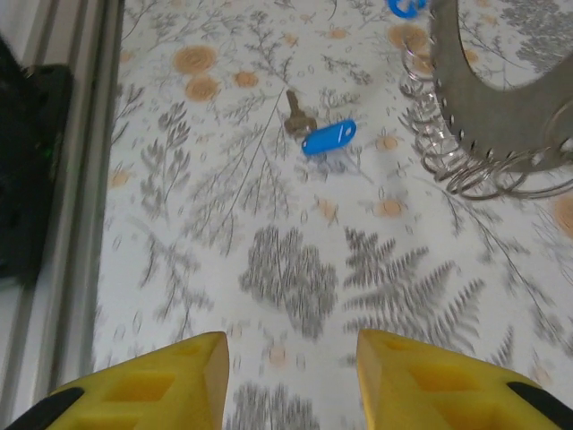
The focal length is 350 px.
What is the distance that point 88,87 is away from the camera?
301mm

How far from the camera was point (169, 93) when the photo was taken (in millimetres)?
295

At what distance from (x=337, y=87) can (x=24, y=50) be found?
0.293m

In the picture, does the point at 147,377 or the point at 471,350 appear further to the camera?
the point at 471,350

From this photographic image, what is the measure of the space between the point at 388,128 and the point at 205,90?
0.155 meters

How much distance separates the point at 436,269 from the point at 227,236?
134 mm

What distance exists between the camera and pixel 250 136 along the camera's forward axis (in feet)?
0.889

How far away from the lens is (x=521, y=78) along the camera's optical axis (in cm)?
30.5

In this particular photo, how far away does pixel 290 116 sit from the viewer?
27.9 centimetres

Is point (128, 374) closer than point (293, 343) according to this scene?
Yes

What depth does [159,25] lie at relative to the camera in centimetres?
34.3

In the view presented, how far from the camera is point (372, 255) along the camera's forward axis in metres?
0.222

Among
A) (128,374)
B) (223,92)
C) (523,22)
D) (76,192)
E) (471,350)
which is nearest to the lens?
(128,374)

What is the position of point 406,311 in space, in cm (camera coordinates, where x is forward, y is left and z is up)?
(20.5, -6.9, -5.7)

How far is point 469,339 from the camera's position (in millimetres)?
197

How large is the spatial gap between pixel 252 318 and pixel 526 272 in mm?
172

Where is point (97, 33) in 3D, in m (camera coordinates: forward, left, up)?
(0.338, 0.188, 0.177)

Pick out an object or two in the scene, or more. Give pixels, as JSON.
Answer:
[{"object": "keyring", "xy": [329, 137]}]
